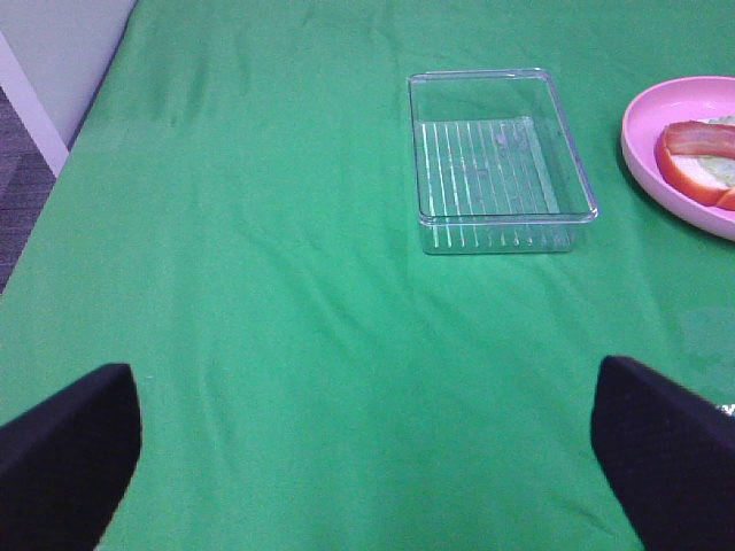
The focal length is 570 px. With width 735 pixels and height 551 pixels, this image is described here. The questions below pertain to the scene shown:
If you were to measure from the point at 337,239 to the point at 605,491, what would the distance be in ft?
0.863

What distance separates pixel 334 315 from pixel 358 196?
0.416 ft

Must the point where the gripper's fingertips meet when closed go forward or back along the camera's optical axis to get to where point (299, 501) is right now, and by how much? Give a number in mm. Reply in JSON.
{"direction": "forward", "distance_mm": 222}

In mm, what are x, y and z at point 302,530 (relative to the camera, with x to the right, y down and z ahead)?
(-36, 163, 332)

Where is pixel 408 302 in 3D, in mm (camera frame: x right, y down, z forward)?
(33, 40, 431)

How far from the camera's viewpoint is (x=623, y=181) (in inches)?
20.06

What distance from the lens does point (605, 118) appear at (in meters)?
0.567

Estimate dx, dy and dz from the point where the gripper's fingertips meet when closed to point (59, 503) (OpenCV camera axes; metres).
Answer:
(-0.049, 0.009, -0.029)

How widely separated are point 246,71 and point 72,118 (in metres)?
0.185

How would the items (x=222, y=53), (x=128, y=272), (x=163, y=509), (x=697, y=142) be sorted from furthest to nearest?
(x=222, y=53) → (x=697, y=142) → (x=128, y=272) → (x=163, y=509)

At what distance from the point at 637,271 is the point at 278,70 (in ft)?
1.391

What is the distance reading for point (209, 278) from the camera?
0.452m

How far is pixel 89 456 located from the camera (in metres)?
0.100

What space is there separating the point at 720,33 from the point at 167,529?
74.3 cm

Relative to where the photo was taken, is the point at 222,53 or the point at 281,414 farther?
the point at 222,53

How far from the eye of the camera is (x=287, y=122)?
0.577m

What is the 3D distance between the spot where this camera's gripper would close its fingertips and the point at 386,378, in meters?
0.277

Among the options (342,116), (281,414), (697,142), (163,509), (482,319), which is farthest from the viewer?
(342,116)

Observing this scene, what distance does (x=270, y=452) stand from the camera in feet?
1.185

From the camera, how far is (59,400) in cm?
9.9

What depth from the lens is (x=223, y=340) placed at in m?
0.415

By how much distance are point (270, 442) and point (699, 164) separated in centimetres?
41.4

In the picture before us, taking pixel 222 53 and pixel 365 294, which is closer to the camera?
pixel 365 294

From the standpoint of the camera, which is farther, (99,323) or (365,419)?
(99,323)

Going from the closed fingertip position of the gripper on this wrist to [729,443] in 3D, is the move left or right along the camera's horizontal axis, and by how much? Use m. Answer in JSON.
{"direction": "right", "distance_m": 0.053}

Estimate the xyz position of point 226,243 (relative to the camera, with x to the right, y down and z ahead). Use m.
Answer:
(-0.116, -0.005, 0.474)

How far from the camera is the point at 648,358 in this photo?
1.302 ft
